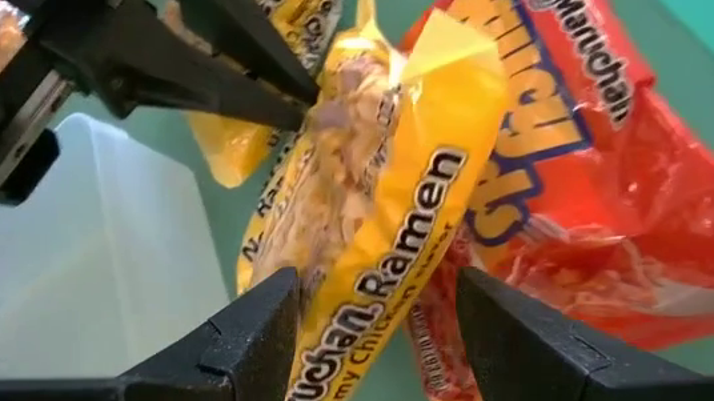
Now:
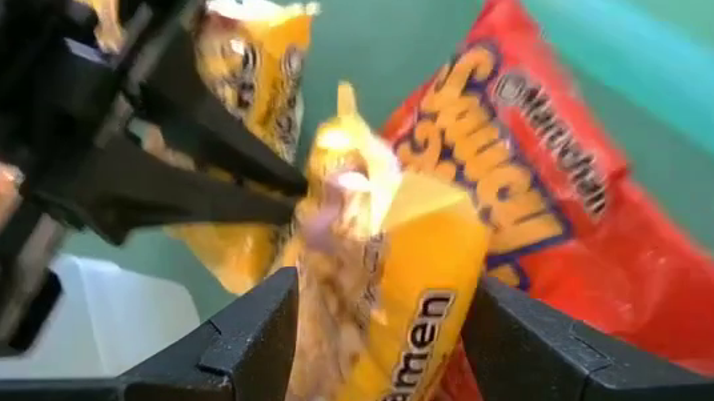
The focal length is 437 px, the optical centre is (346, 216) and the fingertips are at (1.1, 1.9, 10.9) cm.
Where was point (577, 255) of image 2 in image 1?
[593, 160]
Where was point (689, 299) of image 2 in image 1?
[701, 208]
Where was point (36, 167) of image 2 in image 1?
[46, 11]
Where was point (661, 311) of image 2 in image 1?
[672, 218]
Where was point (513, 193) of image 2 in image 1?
[536, 98]
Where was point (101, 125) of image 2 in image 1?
out of view
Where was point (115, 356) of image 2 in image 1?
[118, 218]
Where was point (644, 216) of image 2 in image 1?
[664, 124]
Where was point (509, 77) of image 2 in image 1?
out of view
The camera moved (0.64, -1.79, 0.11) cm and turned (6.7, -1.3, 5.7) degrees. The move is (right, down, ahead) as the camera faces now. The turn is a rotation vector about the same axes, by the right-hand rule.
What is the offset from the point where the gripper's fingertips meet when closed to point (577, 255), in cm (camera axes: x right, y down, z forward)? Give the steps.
In image 1: (593, 160)
Lens distortion: small
Without the rotation = (593, 160) rotated by (-6.7, 1.3, -5.7) degrees = (599, 186)
Parallax in y = 186 - 255 = -69 px
Pixels from centre = 186 - 216 = -30 px
Depth = (focal length * move down - pixels from centre * move ahead) / parallax = (437 * (-1.79) - (-30) * 0.11) / (-69) = (-782.23 - (-3.3)) / (-69) = -778.93 / (-69) = 11.3 cm
Right of the camera = (x - centre x) * depth / focal length = (577 - 346) * 11.3 / 437 = 6.0 cm
Down from the camera = (y - centre y) * depth / focal length = (255 - 216) * 11.3 / 437 = 1.0 cm
Offset = (right, down, depth) - fingertips = (6.0, 1.0, 11.3) - (1.1, 1.9, 10.9) = (4.9, -0.9, 0.4) cm
Between the fingers? maybe
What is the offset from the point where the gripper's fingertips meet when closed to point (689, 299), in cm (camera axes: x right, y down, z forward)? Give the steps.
In image 1: (701, 208)
Lens distortion: small
Without the rotation = (701, 208) rotated by (-6.7, 1.3, -5.7) degrees = (718, 223)
Parallax in y = 223 - 299 = -76 px
Pixels from centre = 223 - 216 = 7 px
Depth = (focal length * move down - pixels from centre * move ahead) / parallax = (437 * (-1.79) - 7 * 0.11) / (-76) = (-782.23 - 0.77) / (-76) = -783 / (-76) = 10.3 cm
Right of the camera = (x - centre x) * depth / focal length = (689 - 346) * 10.3 / 437 = 8.1 cm
Down from the camera = (y - centre y) * depth / focal length = (299 - 216) * 10.3 / 437 = 2.0 cm
Offset = (right, down, depth) - fingertips = (8.1, 2.0, 10.3) - (1.1, 1.9, 10.9) = (7.0, 0.1, -0.6) cm
Between the fingers? no
